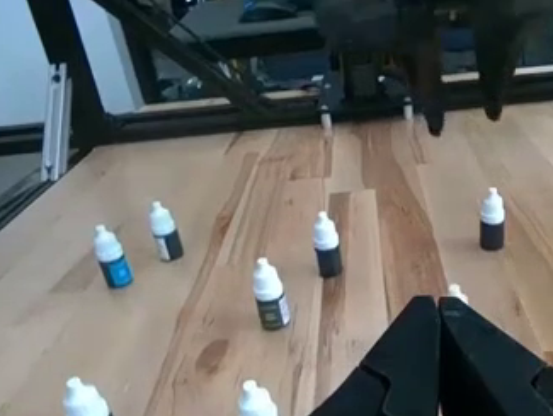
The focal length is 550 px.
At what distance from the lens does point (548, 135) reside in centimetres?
57.6

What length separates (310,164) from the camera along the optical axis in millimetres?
612

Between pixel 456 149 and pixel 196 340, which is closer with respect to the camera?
pixel 196 340

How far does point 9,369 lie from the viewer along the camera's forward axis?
382mm

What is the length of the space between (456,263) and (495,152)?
0.223m

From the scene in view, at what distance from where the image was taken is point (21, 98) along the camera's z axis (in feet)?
8.641

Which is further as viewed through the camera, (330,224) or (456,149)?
(456,149)

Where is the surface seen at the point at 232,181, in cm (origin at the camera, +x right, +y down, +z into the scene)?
(-4.3, -2.8, 60.8)

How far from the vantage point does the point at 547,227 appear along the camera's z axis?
16.18 inches

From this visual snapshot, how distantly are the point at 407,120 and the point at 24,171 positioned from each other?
47.2cm

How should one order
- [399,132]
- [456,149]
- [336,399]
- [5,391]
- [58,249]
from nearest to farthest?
[336,399]
[5,391]
[58,249]
[456,149]
[399,132]

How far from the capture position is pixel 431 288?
1.216 feet

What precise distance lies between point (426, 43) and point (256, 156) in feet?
1.188

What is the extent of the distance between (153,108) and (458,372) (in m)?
0.815

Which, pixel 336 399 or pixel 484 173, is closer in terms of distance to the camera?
pixel 336 399

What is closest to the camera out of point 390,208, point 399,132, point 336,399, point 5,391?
point 336,399

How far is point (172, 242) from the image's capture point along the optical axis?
0.471 m

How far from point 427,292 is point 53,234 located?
1.195ft

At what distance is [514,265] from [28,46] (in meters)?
2.713

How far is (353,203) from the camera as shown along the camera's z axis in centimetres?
51.1

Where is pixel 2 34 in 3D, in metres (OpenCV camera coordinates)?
(-1.117, -0.718, 2.571)

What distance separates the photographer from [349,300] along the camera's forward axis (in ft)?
1.232

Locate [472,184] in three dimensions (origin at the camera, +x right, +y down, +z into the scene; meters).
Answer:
(0.185, -0.022, 0.500)
